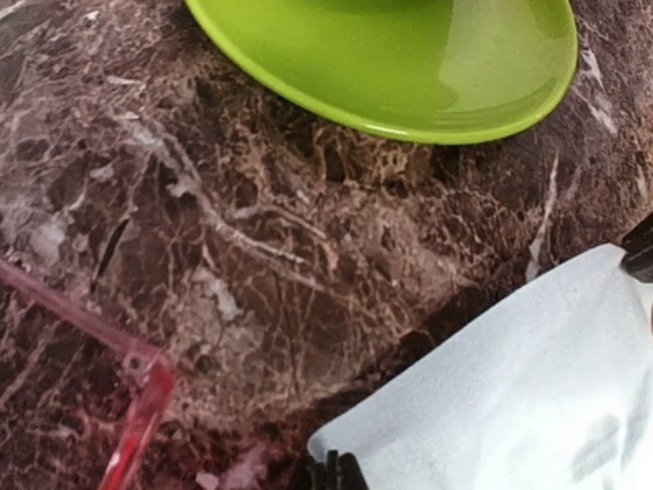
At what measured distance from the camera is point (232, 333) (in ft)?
0.383

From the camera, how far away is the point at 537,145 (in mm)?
154

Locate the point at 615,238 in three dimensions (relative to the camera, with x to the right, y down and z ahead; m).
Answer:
(0.107, -0.002, 0.152)

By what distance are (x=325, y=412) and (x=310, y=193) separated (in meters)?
0.060

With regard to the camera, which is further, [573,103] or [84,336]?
[573,103]

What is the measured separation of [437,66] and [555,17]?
6.0 cm

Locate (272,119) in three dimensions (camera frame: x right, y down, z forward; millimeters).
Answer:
(-16, -37, 134)

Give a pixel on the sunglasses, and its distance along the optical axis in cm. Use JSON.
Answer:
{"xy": [146, 373], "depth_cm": 11.0}

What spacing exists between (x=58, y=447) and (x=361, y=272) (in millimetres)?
94

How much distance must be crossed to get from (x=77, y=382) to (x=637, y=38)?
0.920 ft

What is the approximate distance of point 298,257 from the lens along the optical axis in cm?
12.5

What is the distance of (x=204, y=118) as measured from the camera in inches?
5.11

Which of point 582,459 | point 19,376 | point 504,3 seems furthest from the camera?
point 504,3

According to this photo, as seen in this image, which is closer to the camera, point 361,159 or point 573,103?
point 361,159

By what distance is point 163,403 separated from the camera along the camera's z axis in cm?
10.9

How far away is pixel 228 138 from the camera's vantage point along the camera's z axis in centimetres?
13.0

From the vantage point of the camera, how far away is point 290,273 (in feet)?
0.407

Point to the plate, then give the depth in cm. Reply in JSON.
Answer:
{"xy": [437, 64], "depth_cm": 14.6}

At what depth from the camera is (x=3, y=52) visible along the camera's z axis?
0.121 m
